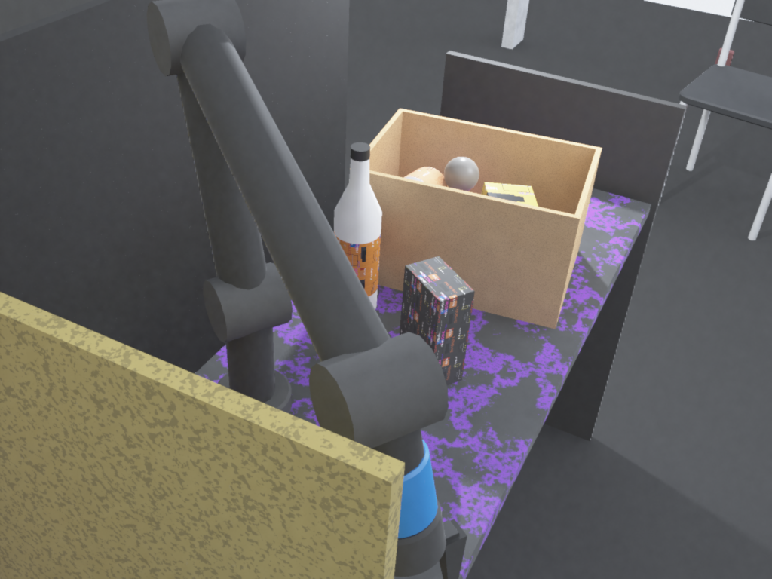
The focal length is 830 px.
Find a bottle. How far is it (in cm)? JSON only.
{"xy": [360, 222], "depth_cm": 130.1}
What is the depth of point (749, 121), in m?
2.907
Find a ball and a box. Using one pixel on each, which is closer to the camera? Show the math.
Ball: at (461, 173), depth ≈ 145.6 cm
Box: at (438, 312), depth ≈ 118.4 cm
Compare the depths: 118.4 < 145.6
Closer to the camera: box
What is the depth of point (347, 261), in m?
0.796
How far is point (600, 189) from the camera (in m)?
1.846
